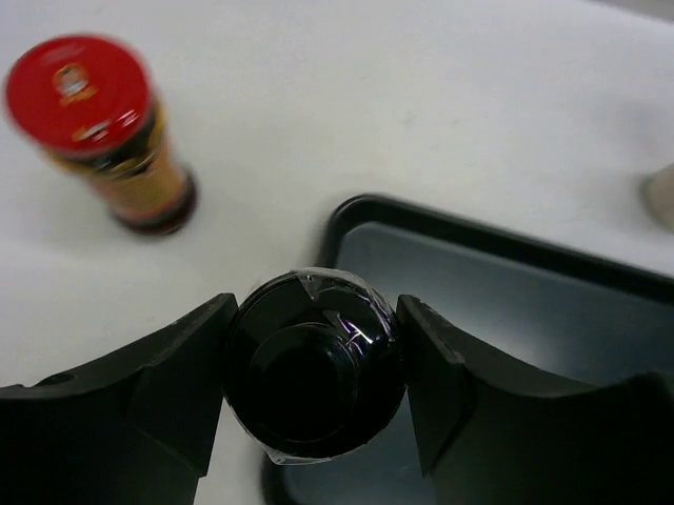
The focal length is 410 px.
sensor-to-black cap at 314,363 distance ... 4 in
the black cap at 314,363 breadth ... 2 in
